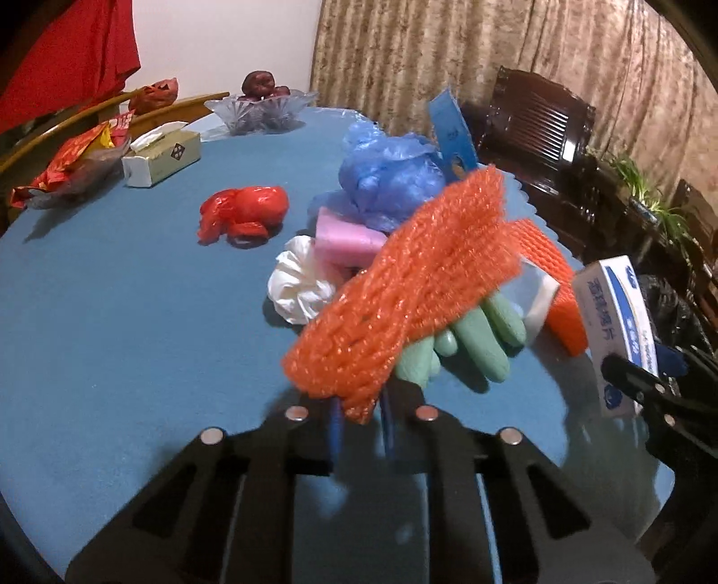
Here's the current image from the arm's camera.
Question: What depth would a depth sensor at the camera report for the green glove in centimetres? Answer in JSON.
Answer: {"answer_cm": 13.8}

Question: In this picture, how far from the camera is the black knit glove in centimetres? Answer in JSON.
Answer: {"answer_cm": null}

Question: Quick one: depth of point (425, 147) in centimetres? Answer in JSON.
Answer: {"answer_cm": 13.6}

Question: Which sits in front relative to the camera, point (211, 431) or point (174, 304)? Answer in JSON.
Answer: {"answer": "point (211, 431)"}

